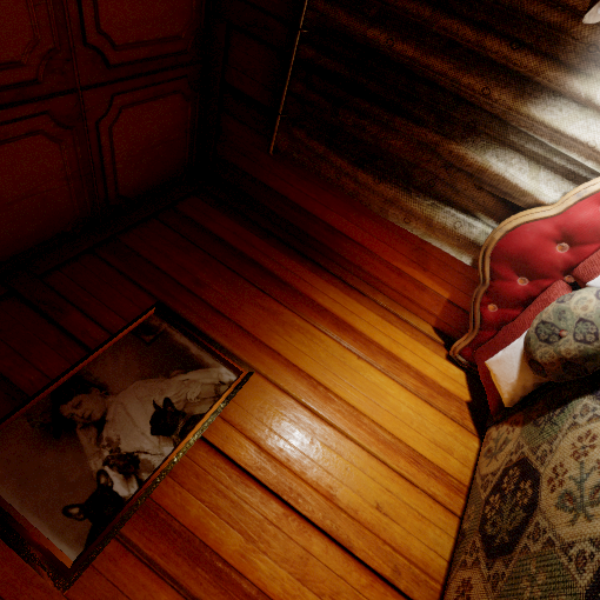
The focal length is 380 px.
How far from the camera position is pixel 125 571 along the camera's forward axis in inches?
50.5

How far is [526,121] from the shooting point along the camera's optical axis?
152cm

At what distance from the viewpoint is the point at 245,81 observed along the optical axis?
7.12 ft

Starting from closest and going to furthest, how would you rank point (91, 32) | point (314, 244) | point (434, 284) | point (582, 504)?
point (582, 504) < point (91, 32) < point (434, 284) < point (314, 244)

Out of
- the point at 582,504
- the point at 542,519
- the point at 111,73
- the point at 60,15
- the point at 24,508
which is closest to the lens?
the point at 582,504

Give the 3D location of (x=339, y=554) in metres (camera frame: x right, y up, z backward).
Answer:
(0.16, -1.03, -1.49)

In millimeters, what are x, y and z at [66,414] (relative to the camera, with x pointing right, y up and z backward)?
(-956, -471, -1529)

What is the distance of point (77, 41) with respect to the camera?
155 cm

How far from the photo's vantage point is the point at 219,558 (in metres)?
1.38

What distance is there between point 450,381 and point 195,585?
64.2 inches

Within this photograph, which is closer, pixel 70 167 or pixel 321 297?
pixel 70 167

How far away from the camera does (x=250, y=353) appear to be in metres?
1.96

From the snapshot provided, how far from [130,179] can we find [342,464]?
77.0 inches

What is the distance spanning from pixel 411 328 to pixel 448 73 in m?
1.39

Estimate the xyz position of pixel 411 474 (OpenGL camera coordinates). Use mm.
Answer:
(533, -839, -1787)

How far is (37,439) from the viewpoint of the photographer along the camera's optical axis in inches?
56.9

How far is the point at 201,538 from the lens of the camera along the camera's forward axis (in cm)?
140

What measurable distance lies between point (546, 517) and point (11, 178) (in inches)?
94.4

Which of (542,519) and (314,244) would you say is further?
(314,244)

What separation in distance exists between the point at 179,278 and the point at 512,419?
1.86 metres

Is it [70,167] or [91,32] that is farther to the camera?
[70,167]

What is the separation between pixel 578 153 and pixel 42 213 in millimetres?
2384

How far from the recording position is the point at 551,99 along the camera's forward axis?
4.82 ft
